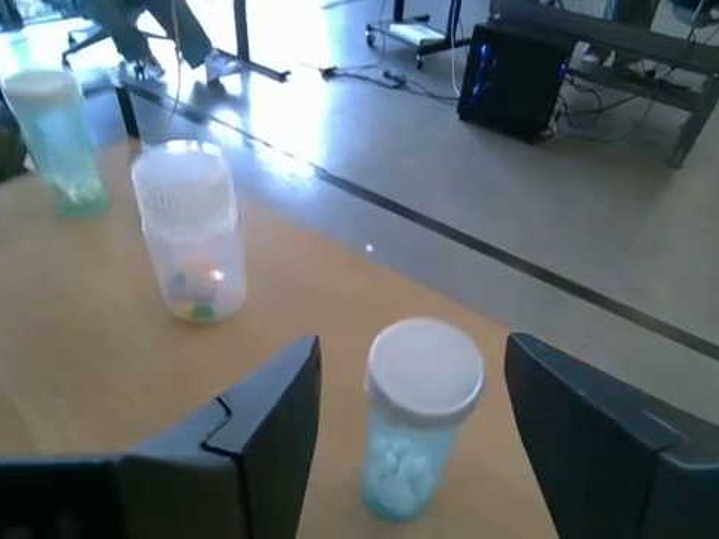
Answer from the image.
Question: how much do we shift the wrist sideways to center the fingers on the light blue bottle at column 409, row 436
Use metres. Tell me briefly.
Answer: Approximately 0.003 meters left.

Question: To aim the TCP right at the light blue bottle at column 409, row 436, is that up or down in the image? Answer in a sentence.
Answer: The gripper should go down.

